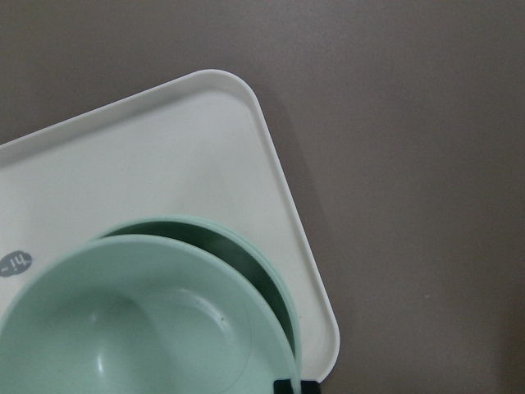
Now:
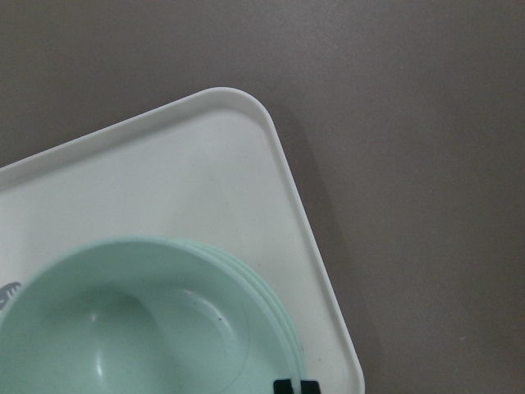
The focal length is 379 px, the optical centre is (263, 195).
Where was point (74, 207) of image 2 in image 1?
[74, 180]
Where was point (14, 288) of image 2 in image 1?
[17, 257]
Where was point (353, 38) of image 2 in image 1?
[332, 26]
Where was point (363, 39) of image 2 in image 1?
[341, 27]
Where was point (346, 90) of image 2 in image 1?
[325, 74]
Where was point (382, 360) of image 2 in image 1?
[356, 317]
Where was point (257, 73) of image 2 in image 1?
[245, 57]
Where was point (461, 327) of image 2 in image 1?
[426, 287]
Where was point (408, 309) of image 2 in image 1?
[380, 270]
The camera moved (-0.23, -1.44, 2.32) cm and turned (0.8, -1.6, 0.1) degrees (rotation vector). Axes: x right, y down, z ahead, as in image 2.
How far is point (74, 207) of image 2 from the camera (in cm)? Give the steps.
Same point in image 1: (74, 180)
Lens distortion: small
With the camera's turn undone = (74, 180) rotated by (-0.8, 1.6, -0.1) degrees = (87, 186)
Shift in y = 186 - 207 = -21 px
Pixels from centre = 186 - 195 = -9 px
Depth = (focal length · move down - pixels from centre · move ahead) / shift = (379 · (-1.44) - (-9) · 2.32) / (-21) = (-545.76 - (-20.88)) / (-21) = -524.88 / (-21) = 25.0 cm
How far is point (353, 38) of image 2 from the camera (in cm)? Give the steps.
Same point in image 1: (332, 26)
Lens distortion: small
With the camera's turn undone = (332, 26) rotated by (-0.8, 1.6, -0.1) degrees = (342, 31)
Shift in x = 342 - 353 = -11 px
Pixels from centre = 342 - 263 = 79 px
Depth = (focal length · move right - pixels from centre · move ahead) / shift = (379 · (-0.23) - 79 · 2.32) / (-11) = (-87.17 - 183.28) / (-11) = -270.45 / (-11) = 24.6 cm
